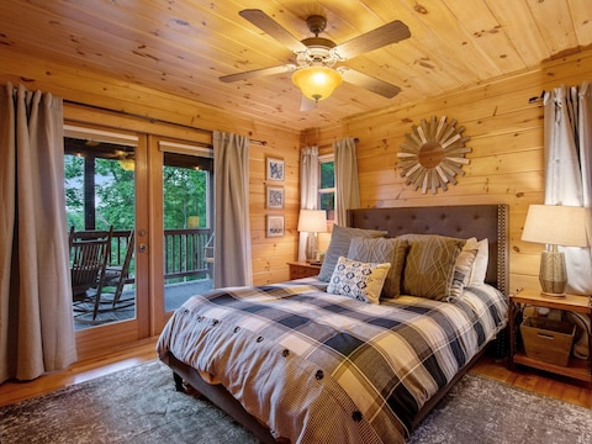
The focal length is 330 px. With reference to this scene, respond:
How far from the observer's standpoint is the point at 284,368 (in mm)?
1438

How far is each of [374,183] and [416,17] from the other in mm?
1965

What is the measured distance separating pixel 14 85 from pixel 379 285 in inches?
120

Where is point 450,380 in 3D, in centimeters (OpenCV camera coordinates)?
(89, 90, 182)

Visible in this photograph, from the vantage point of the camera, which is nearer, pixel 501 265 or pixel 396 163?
pixel 501 265

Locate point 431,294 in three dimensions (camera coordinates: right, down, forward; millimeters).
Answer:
(952, 505, 2244)

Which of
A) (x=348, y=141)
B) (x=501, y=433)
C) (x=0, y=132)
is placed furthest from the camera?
(x=348, y=141)

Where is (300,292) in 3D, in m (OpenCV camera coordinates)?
(0.04, 0.53, 2.48)

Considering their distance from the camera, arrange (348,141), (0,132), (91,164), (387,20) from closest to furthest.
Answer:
(387,20)
(0,132)
(91,164)
(348,141)

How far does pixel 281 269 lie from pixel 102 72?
2770mm

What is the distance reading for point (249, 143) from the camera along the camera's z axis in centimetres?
406

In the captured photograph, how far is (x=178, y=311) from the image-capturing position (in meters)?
2.29

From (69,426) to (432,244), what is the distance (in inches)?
99.9

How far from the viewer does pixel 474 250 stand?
8.00ft

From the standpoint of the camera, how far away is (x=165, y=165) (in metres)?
3.56

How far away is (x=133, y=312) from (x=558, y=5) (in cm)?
408

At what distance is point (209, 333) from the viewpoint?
1931mm

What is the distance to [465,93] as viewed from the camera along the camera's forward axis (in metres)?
3.00

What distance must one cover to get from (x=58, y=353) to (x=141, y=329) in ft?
2.35

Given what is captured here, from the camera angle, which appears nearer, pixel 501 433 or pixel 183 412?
pixel 501 433

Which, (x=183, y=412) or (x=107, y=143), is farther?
(x=107, y=143)

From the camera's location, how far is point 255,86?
3.20m

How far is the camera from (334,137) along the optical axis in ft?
14.0
